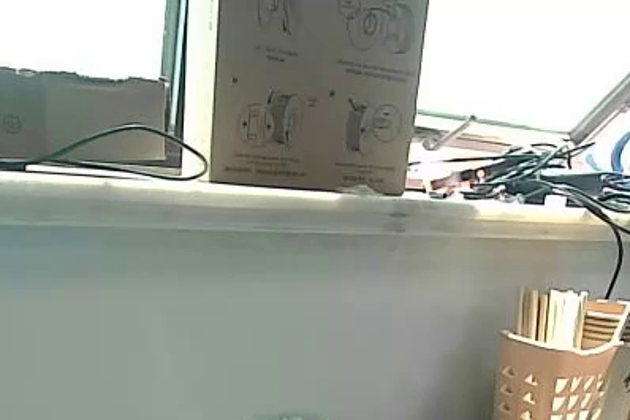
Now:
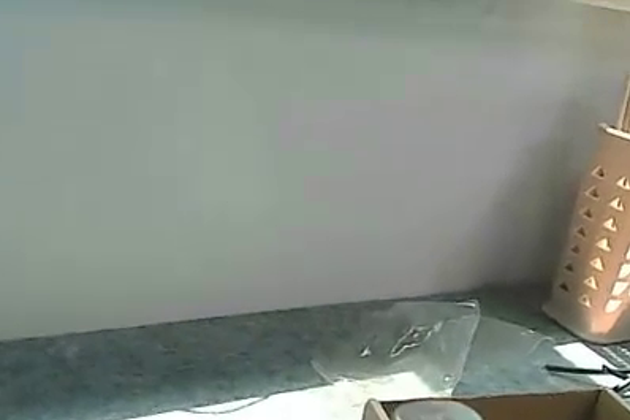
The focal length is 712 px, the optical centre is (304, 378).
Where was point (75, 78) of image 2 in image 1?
[29, 339]
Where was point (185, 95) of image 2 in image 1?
[131, 343]
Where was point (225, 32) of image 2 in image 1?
[163, 289]
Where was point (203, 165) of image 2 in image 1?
[149, 400]
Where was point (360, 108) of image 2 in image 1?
[288, 338]
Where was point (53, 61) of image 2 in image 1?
[9, 327]
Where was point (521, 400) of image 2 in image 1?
out of view
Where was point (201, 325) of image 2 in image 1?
out of view
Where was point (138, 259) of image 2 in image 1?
out of view
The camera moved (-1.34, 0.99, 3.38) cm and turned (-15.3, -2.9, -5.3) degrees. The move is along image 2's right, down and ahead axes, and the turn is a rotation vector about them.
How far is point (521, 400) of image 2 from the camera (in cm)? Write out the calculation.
Same point in image 1: out of view, so can't triangulate
Depth ~ 39.7 cm
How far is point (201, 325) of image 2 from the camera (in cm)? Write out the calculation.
Same point in image 1: out of view, so can't triangulate
Depth ~ 53.0 cm
